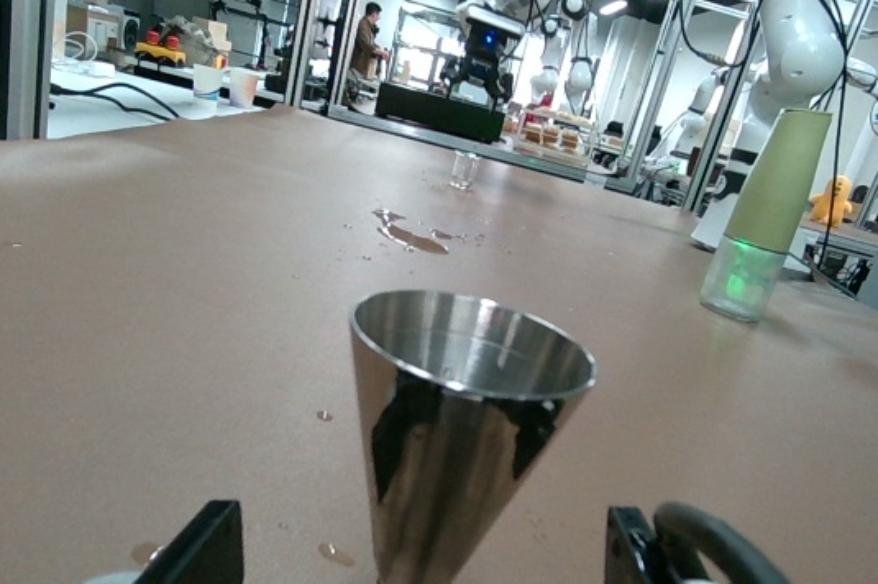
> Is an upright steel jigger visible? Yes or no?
Yes
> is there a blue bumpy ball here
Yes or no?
No
